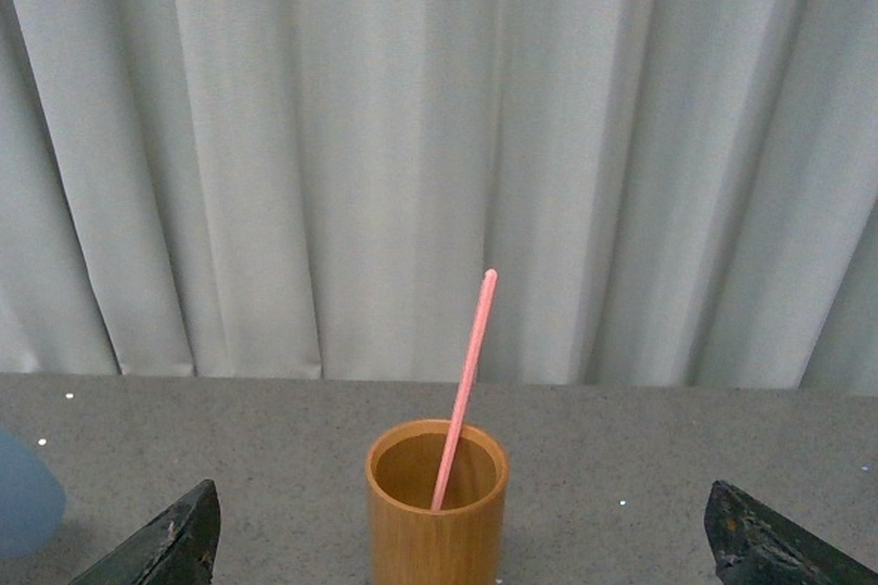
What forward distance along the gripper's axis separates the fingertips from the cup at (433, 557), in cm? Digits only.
15.1
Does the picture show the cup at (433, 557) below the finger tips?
yes
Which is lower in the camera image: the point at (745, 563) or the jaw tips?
the point at (745, 563)
